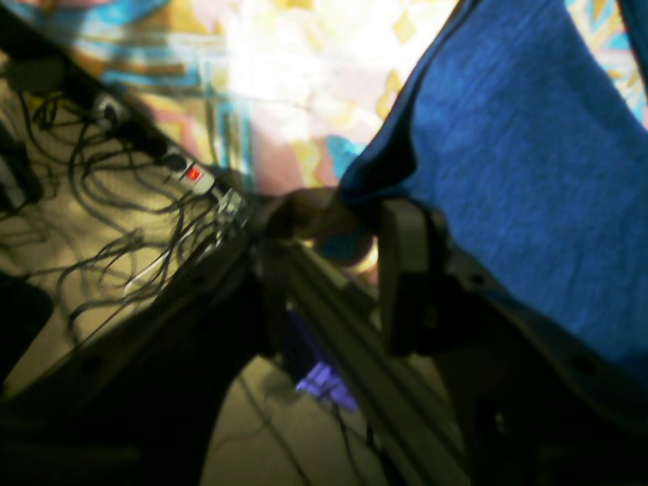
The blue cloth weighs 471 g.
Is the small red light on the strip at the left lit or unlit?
Lit
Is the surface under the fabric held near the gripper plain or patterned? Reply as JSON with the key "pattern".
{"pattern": "patterned"}
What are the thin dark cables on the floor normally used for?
Carrying power or data
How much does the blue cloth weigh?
471 g
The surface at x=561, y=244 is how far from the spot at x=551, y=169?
Just about 0.043 metres.
